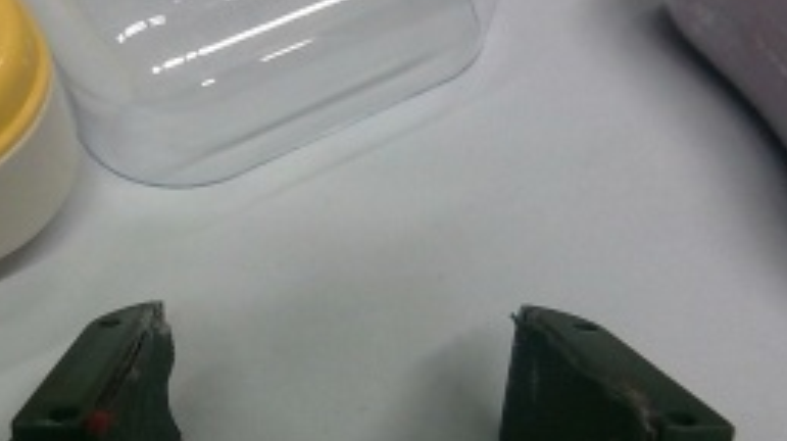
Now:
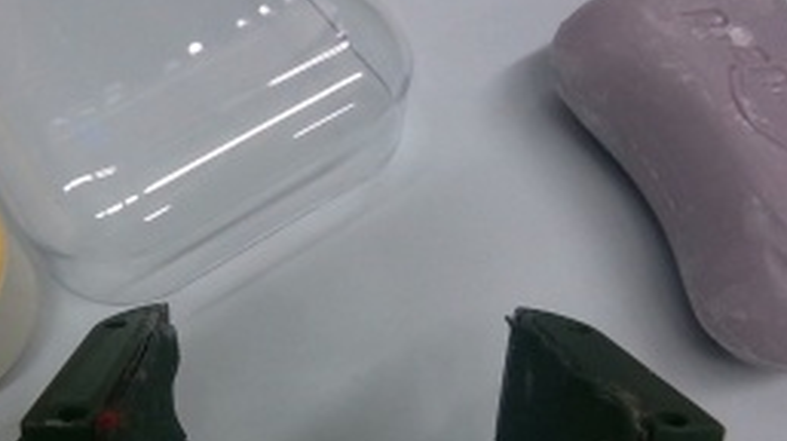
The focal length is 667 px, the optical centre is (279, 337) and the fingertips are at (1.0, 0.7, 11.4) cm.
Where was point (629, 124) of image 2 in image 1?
[755, 17]
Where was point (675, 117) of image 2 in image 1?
out of view
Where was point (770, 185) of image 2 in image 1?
out of view
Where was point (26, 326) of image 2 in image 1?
[61, 186]
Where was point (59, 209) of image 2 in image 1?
[107, 55]
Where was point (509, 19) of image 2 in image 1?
out of view
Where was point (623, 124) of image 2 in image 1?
[747, 18]
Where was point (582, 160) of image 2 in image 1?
[683, 76]
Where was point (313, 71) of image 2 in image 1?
out of view
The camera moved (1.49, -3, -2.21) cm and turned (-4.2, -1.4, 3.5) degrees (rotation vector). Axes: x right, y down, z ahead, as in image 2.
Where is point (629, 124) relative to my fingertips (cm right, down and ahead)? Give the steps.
In image 1: (755, 17)
Lens distortion: small
Corrected for the turn = (755, 17) rotated by (4.2, 1.4, -3.5) degrees = (777, -83)
Disparity in y = -83 - 124 = -207 px
Pixels from centre = -83 - 337 = -420 px
Depth = (focal length * move down - pixels from centre * move ahead) / disparity = (667 * (-3) - (-420) * (-2.21)) / (-207) = (-2001 - 928.2) / (-207) = -2929.2 / (-207) = 14.2 cm
Right of the camera = (x - centre x) * depth / focal length = (629 - 279) * 14.2 / 667 = 7.5 cm
Down from the camera = (y - centre y) * depth / focal length = (124 - 337) * 14.2 / 667 = -4.5 cm
From the fingertips = (right, down, depth) - fingertips = (7.5, -4.5, 14.2) - (1.0, 0.7, 11.4) = (6.5, -5.2, 2.8) cm
Between the fingers? no
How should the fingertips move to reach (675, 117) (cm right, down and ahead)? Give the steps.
In image 1: out of view, so can't triangulate
Depth by eye: about 13.2 cm
Right of the camera = (x - centre x) * depth / focal length = (675 - 279) * 13.2 / 667 = 7.8 cm
Down from the camera = (y - centre y) * depth / focal length = (117 - 337) * 13.2 / 667 = -4.4 cm
From the fingertips = (right, down, depth) - fingertips = (7.8, -4.4, 13.2) - (1.0, 0.7, 11.4) = (6.8, -5.1, 1.8) cm
Between the fingers? no
